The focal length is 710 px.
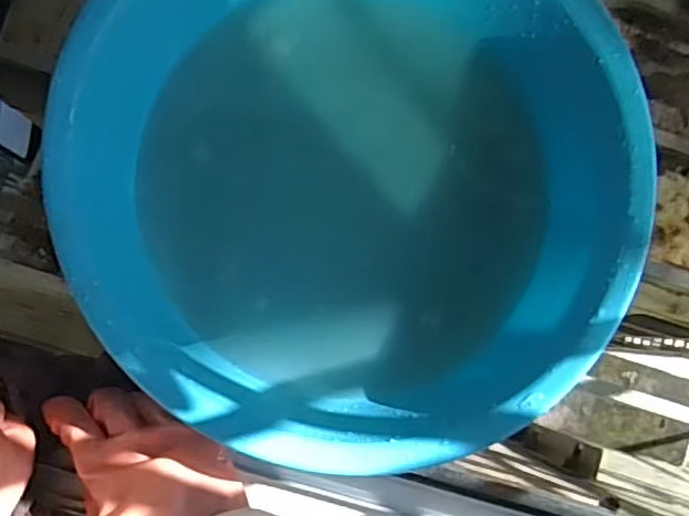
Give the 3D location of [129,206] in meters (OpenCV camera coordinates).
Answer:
(-0.133, -0.031, 0.445)

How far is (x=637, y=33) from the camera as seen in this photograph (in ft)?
1.843

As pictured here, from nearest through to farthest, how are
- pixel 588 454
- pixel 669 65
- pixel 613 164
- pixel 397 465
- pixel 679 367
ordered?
pixel 397 465 → pixel 613 164 → pixel 669 65 → pixel 588 454 → pixel 679 367

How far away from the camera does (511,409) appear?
15.51 inches

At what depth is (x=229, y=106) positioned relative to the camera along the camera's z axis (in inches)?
18.56

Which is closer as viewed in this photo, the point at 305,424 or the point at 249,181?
the point at 305,424

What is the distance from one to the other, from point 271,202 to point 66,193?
13.9 centimetres

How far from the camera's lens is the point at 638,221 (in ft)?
1.339

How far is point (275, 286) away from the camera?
1.567ft

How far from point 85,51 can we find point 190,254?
134mm

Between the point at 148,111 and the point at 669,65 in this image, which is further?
the point at 669,65

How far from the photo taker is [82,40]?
38.5 centimetres

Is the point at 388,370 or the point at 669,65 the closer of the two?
the point at 388,370

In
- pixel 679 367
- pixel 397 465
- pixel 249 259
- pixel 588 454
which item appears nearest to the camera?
pixel 397 465

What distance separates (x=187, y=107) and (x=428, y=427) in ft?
0.816

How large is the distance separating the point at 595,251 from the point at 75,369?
33.8 cm

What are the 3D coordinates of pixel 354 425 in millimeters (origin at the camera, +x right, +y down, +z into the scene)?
(6, 98, 408)

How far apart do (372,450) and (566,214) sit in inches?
7.66

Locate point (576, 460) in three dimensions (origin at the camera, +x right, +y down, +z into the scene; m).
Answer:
(0.280, 0.245, 0.844)

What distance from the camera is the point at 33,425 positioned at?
17.24 inches

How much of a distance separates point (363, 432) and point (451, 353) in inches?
3.68

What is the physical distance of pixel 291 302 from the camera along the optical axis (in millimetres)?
479

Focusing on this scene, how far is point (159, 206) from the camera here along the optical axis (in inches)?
17.85
